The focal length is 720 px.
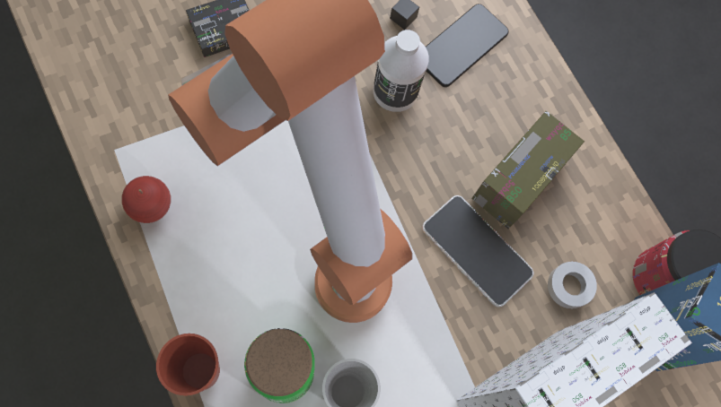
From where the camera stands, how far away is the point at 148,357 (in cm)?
150.1

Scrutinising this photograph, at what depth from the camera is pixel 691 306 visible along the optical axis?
0.778 metres

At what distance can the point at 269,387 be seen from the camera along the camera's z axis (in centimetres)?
77.4

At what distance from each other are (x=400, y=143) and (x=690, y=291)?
0.425m

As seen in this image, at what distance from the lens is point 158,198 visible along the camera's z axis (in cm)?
93.1

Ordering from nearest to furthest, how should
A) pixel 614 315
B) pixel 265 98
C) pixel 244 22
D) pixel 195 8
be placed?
1. pixel 244 22
2. pixel 265 98
3. pixel 614 315
4. pixel 195 8

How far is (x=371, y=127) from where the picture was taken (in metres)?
1.036

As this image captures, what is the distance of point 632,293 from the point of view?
3.240 feet

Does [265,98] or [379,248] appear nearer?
[265,98]

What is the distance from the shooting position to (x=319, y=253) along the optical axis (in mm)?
761

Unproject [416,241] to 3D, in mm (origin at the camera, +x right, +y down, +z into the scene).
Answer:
(76, 52, 990)

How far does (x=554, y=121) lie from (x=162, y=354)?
583 millimetres

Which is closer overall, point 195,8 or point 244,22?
point 244,22

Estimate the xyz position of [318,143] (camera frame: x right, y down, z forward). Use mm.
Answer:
(-33, -47, 568)

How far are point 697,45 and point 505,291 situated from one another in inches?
46.58

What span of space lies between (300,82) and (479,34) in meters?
0.664

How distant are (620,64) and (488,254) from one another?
101.3cm

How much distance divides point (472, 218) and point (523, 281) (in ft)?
0.357

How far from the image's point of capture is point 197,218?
97.9 cm

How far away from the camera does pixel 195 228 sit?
97.5cm

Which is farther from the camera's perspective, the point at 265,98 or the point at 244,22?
the point at 265,98

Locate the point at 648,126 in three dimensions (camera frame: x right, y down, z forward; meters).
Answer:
(0.690, -0.184, 1.737)

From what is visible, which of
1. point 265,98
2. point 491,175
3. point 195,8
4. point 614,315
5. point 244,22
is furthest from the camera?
point 195,8
